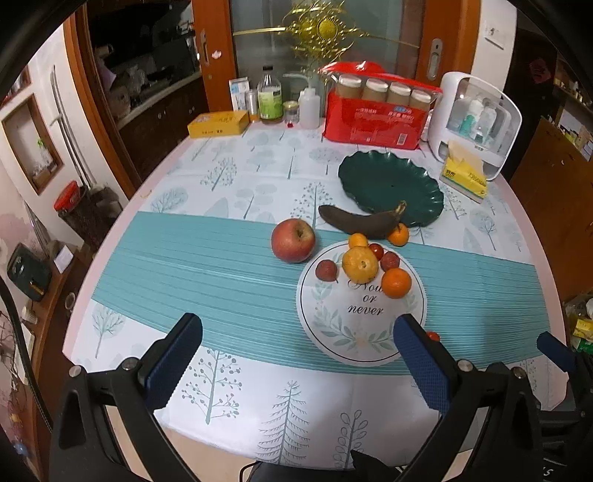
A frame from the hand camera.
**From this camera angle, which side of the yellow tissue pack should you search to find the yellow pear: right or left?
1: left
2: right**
1

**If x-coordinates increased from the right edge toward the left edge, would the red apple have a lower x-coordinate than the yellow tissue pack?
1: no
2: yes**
1

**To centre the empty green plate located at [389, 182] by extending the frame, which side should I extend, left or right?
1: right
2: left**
1

